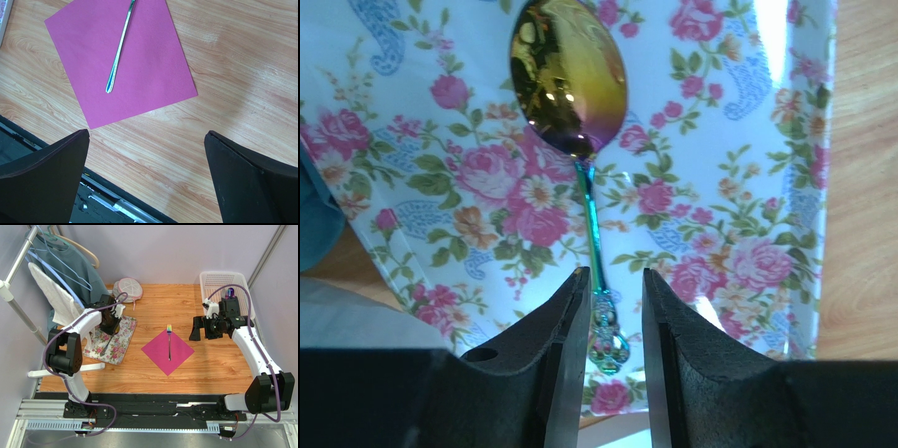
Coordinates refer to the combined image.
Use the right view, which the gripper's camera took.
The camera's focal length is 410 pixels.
> Which way, and how far, should the hand shift sideways to be centered on the spoon at (575, 121), in inches? Digits only. Use signs: + is left.
+0.6
> gap between jaw tips and the floral cloth at (739, 186), in inches? Digits only.
3.0
